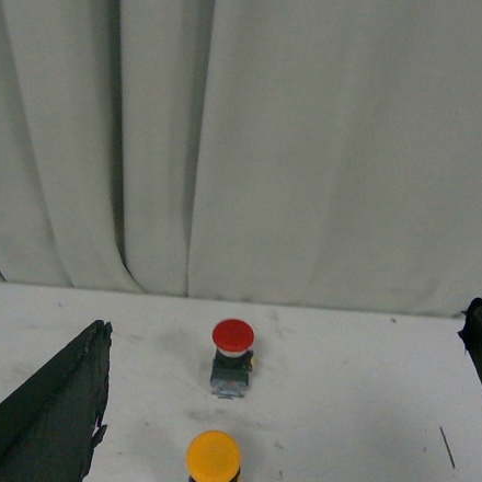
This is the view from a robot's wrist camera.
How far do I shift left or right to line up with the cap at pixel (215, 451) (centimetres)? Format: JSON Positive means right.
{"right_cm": -2.3}
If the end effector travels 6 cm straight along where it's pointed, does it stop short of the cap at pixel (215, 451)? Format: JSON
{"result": true}
